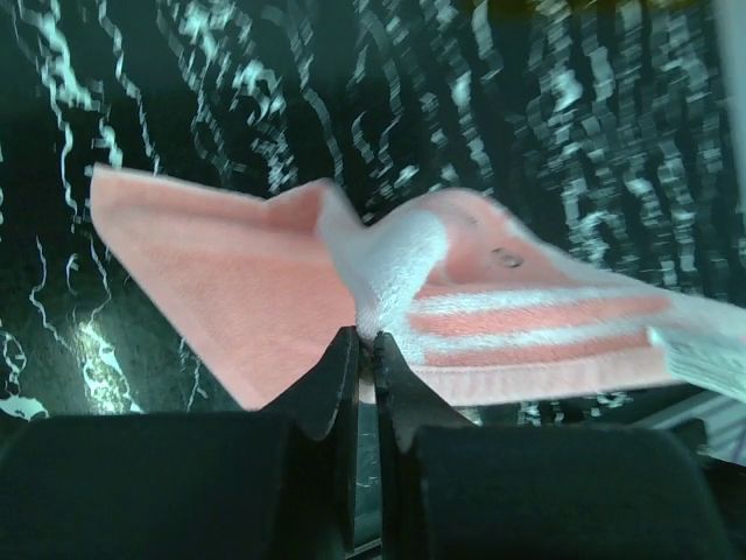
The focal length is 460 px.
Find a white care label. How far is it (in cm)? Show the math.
Position in the image: (705, 361)
Endpoints: (691, 383), (707, 335)
Size in the image = sqrt((707 - 691)^2 + (383 - 335)^2) = 51 px
True size ≈ 2.5 cm
Distance from the camera = focal length * true size / size in the image = 460 * 2.5 / 51 = 22.5 cm
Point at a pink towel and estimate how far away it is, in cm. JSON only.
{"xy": [493, 315], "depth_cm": 18.9}
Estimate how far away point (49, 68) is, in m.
0.314
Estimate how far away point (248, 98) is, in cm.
36.1
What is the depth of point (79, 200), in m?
0.322
